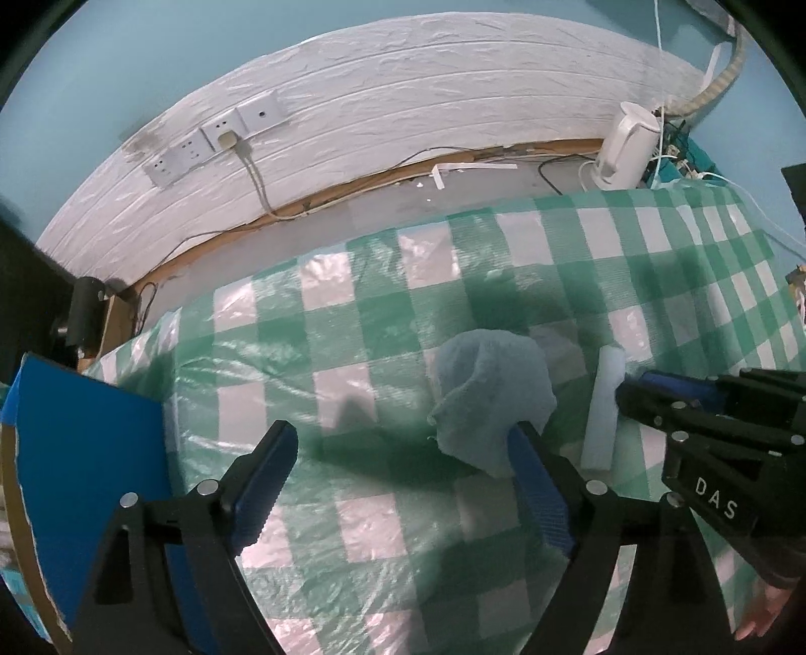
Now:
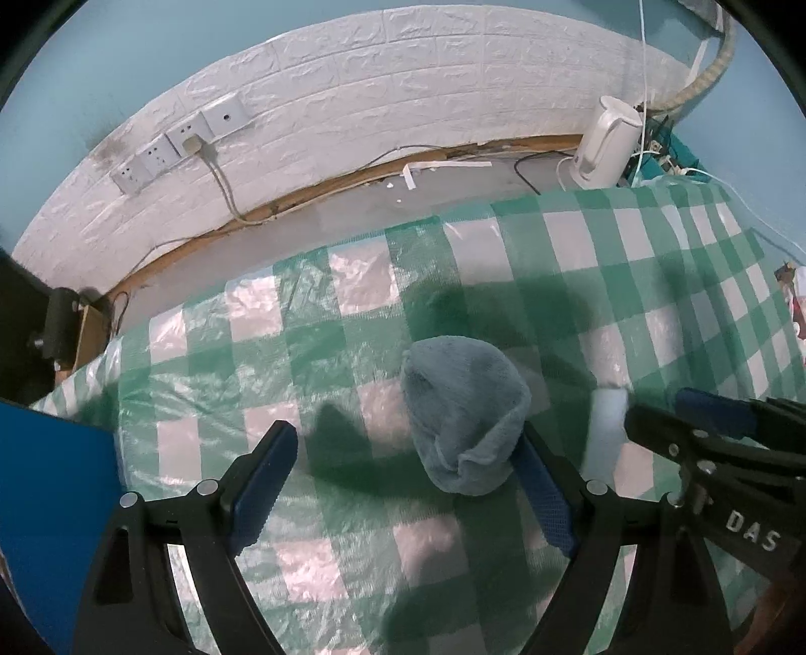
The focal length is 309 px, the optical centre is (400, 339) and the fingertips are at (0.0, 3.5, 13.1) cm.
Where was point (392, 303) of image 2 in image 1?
[454, 279]
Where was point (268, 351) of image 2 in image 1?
[340, 319]
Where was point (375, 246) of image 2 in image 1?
[438, 230]
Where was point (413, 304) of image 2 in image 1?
[472, 281]
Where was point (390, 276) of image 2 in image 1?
[452, 256]
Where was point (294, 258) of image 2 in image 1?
[365, 238]
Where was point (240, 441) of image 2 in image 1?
[309, 402]
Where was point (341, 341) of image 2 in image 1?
[409, 310]
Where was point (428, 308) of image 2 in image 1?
[485, 285]
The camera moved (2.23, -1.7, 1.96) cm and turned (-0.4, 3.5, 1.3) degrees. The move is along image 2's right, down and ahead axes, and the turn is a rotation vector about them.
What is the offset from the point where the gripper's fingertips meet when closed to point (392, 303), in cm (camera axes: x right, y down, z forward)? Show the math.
Match in image 1: (454, 279)
Lens distortion: small
Without the rotation = (454, 279) rotated by (0.4, -3.5, -1.3) degrees = (433, 276)
Disparity in x = 433 − 392 = 41 px
Pixels from centre = 433 − 400 = 33 px
Depth = (focal length × move right − pixels from centre × move ahead) / disparity = (309 × 2.23 − 33 × 1.96) / 41 = (689.07 − 64.68) / 41 = 624.39 / 41 = 15.2 cm
Right of the camera = (x − centre x) × depth / focal length = (392 − 400) × 15.2 / 309 = -0.4 cm
Down from the camera = (y − centre y) × depth / focal length = (303 − 339) × 15.2 / 309 = -1.8 cm
Offset = (right, down, depth) − fingertips = (-0.4, -1.8, 15.2) − (0.0, 3.5, 13.1) = (-0.4, -5.3, 2.1) cm
Between the fingers? no
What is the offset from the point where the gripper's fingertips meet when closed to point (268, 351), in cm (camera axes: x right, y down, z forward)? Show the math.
Match in image 1: (340, 319)
Lens distortion: too large to triangulate
Depth ≈ 14.1 cm
Right of the camera ≈ -6.4 cm
Down from the camera ≈ 0.6 cm
Offset = (right, down, depth) − fingertips = (-6.4, 0.6, 14.1) − (0.0, 3.5, 13.1) = (-6.4, -2.9, 1.0) cm
Between the fingers? no
